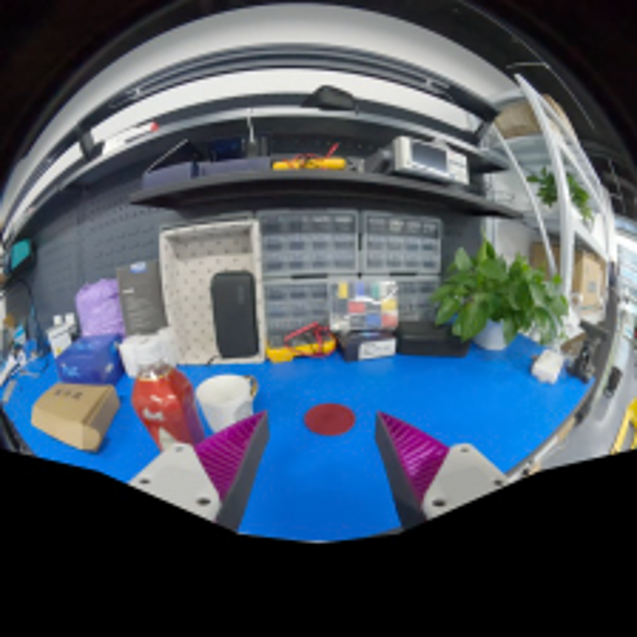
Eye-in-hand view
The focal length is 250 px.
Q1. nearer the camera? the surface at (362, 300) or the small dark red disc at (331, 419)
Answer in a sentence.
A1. The small dark red disc at (331, 419) sits closer.

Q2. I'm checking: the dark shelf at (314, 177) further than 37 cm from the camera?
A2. yes

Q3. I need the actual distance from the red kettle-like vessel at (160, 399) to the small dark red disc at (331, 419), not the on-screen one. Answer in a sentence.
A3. The distance is about 29.0 cm.

